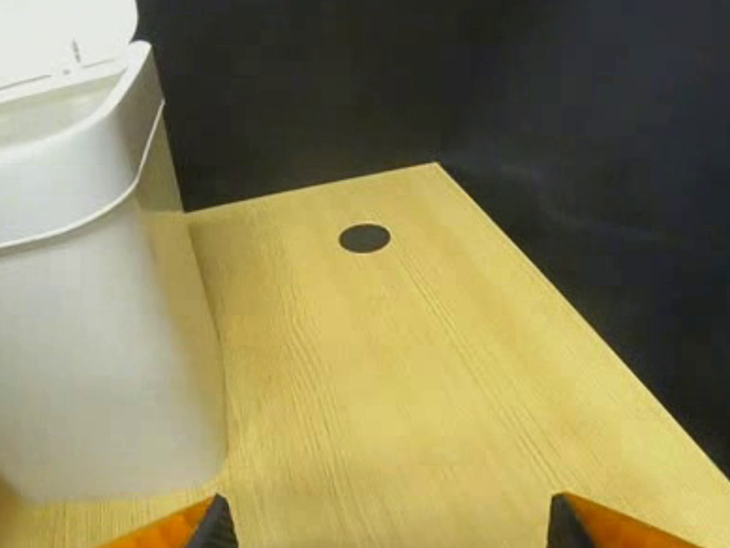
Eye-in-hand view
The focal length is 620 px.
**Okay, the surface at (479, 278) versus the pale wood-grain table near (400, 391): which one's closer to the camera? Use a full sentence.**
Between the surface at (479, 278) and the pale wood-grain table near (400, 391), the one that comes first in depth is the pale wood-grain table near (400, 391).

